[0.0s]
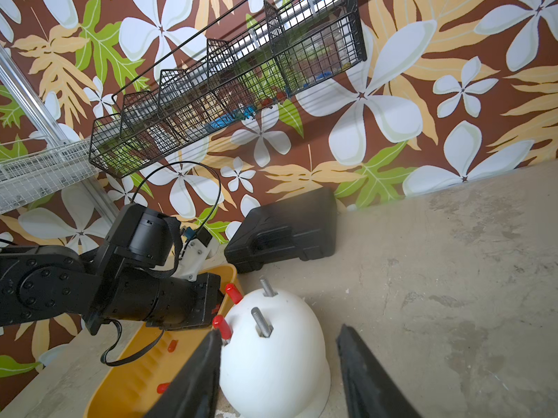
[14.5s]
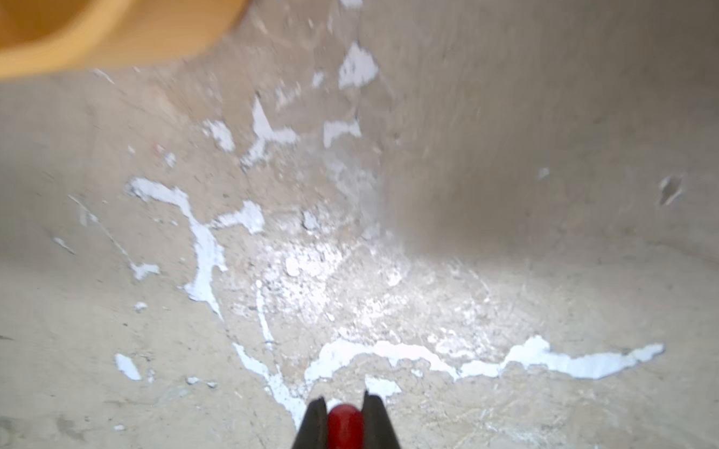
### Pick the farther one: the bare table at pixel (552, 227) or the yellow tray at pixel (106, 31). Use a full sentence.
Of the bare table at pixel (552, 227) and the yellow tray at pixel (106, 31), the more remote from the camera is the bare table.

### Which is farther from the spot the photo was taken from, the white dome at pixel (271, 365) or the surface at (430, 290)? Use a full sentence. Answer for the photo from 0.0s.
Out of the white dome at pixel (271, 365) and the surface at (430, 290), the one further from the camera is the surface at (430, 290).

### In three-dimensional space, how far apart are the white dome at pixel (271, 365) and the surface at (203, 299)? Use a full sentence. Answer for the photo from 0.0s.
As the crow flies, the white dome at pixel (271, 365) to the surface at (203, 299) is 156 millimeters.

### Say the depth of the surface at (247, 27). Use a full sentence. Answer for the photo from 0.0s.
From where the picture was taken, the surface at (247, 27) is about 435 millimeters away.

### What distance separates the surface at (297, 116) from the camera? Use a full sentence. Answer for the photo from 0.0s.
Seen from the camera, the surface at (297, 116) lies at a depth of 525 millimeters.

